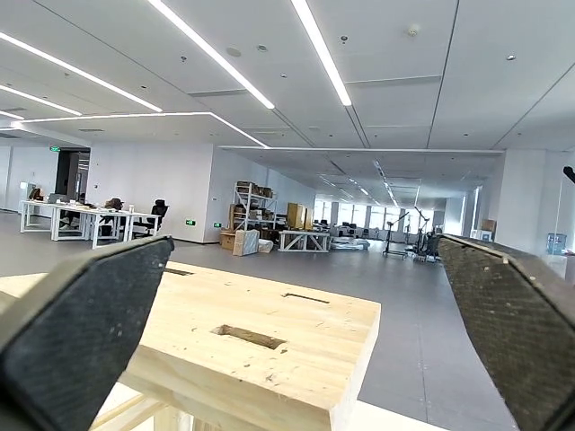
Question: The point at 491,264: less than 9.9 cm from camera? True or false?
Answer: true

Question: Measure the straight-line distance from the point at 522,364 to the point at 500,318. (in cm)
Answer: 1.1 cm

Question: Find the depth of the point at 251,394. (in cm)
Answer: 18.2 cm

